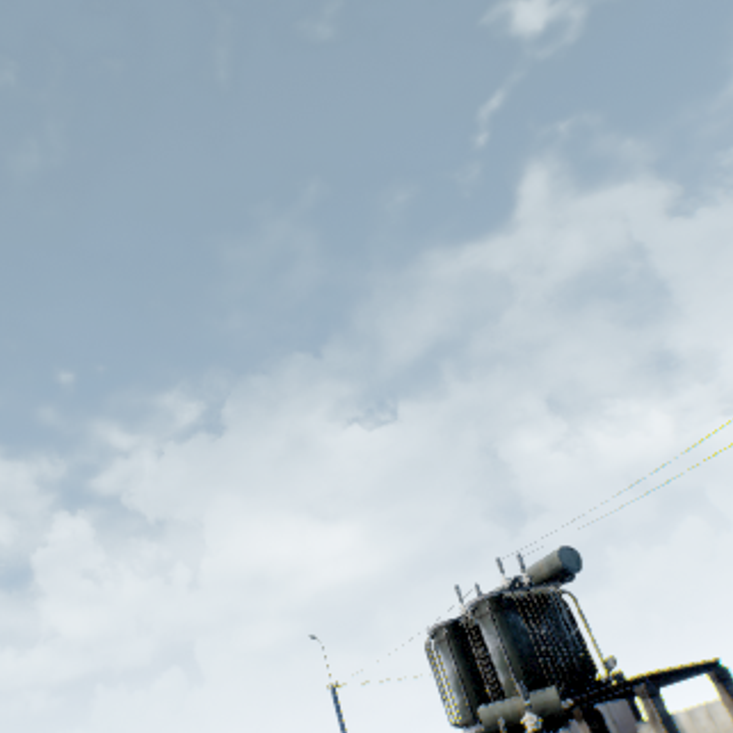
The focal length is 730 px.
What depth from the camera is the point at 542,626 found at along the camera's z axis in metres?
20.5

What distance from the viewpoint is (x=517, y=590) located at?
70.1 feet

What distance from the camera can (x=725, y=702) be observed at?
17830 mm

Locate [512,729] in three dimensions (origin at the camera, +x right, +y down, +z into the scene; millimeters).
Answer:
(2829, 7722, 16931)

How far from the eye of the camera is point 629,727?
141 ft

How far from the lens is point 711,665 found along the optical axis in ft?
59.2

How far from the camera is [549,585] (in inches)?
863

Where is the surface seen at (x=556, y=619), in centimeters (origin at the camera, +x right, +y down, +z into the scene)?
(477, 681, 2152)

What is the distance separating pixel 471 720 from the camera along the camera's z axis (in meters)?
21.7

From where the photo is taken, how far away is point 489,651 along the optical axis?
823 inches

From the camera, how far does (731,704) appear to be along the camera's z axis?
17.7 meters
